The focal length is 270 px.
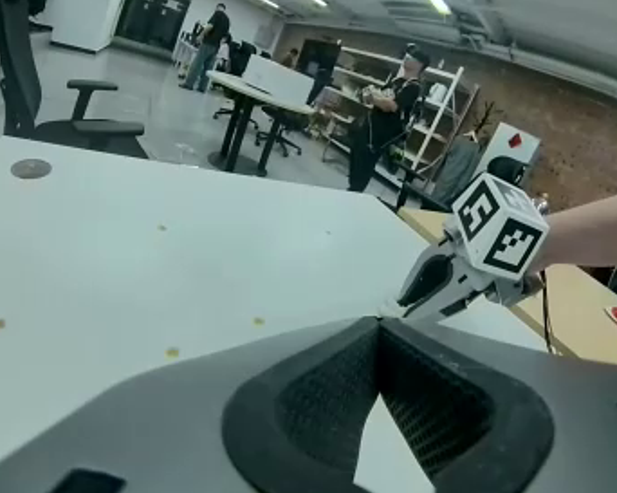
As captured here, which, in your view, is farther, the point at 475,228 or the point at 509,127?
the point at 509,127

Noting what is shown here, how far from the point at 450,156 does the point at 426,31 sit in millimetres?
2328

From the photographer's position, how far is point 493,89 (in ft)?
9.261

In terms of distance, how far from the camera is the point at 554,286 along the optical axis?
636 mm

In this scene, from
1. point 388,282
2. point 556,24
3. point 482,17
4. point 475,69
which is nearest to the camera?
point 388,282

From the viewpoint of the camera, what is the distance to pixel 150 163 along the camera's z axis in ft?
1.456

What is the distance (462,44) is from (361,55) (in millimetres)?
1746

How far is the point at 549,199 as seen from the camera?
2.492m

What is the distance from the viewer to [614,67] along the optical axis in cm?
146.6

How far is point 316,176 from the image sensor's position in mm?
3033

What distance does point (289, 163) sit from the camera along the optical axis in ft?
10.134

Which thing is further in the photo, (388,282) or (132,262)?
(388,282)

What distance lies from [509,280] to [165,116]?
3.569 meters

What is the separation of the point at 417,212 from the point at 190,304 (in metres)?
0.700

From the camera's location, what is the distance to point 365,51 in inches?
157.30

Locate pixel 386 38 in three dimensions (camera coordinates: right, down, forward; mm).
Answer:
(1242, -3609, 3744)

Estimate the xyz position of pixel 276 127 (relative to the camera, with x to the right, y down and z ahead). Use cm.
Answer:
(-32.4, -108.3, 239.4)

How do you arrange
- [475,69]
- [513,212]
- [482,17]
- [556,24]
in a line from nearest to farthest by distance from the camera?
[513,212] < [556,24] < [482,17] < [475,69]

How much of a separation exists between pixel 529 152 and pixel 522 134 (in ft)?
0.760

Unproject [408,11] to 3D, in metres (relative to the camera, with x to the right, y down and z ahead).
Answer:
(1.376, -3.530, 2.965)

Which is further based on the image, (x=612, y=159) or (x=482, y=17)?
(x=482, y=17)

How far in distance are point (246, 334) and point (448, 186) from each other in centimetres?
335.1

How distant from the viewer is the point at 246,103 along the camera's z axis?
201.6cm
